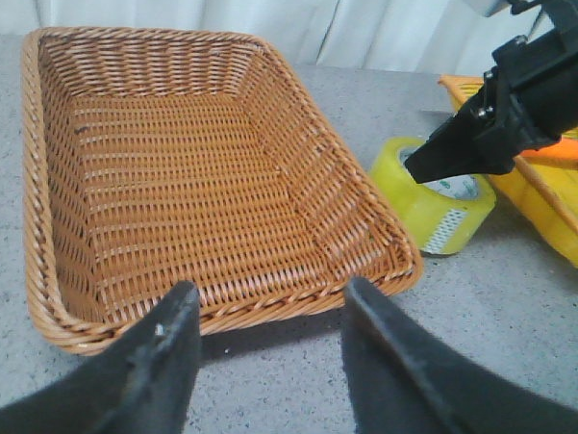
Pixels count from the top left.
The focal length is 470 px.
If something struck the tape on its left as seen in the photo, would the tape move toward the middle or the edge of the frame?
Answer:
The edge.
Of the left or right border of the picture, which does the yellow basket seen at (542, 191) sit nearer to?
Answer:
Right.
Sliding the tape straight sideways out of the frame, which way is the longer trip, left or right?
Answer:
Left.
